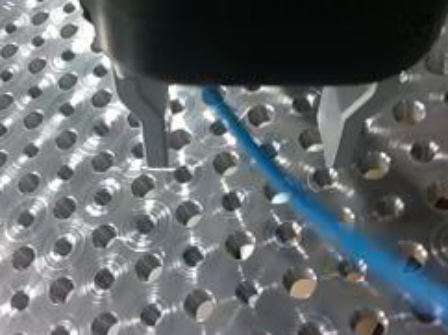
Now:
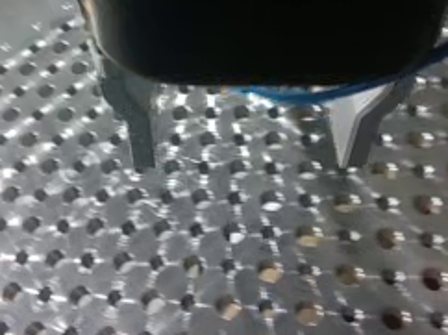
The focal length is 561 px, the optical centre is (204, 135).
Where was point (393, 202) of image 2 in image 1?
[436, 148]
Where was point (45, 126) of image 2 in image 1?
out of view
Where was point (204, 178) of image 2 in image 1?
[187, 187]
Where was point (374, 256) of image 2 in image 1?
[436, 223]
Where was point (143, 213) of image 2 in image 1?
[121, 254]
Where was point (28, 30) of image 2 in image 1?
out of view
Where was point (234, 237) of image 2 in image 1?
[245, 252]
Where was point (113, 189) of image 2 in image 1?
[76, 234]
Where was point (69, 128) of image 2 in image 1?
[5, 175]
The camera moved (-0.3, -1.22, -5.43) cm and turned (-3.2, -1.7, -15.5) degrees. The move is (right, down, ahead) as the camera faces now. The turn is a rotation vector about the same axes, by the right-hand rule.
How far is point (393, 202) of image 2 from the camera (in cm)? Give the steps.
In image 1: (436, 148)
Lens distortion: small
With the camera's turn undone = (436, 148) rotated by (3.2, 1.7, 15.5) degrees = (447, 181)
Parallax in x = 447 - 393 = 54 px
Pixels from centre = 447 - 204 = 243 px
Depth = (focal length × move right - pixels from centre × move ahead) / parallax = (561 × (-0.3) - 243 × (-5.43)) / 54 = (-168.3 - (-1319.49)) / 54 = 1151.19 / 54 = 21.3 cm
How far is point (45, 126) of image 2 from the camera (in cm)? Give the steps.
In image 1: out of view, so can't triangulate
Depth ≈ 26.4 cm
